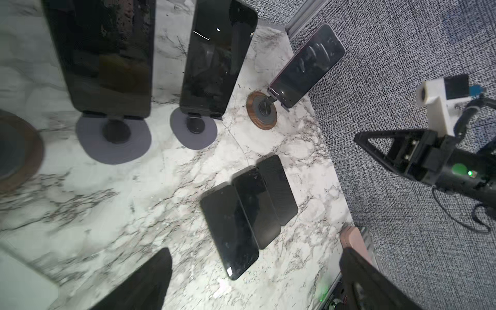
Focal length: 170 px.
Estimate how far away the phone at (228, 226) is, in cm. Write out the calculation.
True size ≈ 14.6 cm
Edge pixels: (215, 191), (245, 270)
Size in the image = √((245 − 215)² + (270 − 191)²) = 85 px
Distance from the camera = focal length × true size ÷ size in the image = 170 × 14.6 ÷ 85 = 29.2 cm
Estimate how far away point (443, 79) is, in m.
0.242
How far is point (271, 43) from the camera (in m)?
0.525
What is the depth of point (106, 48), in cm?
15.7
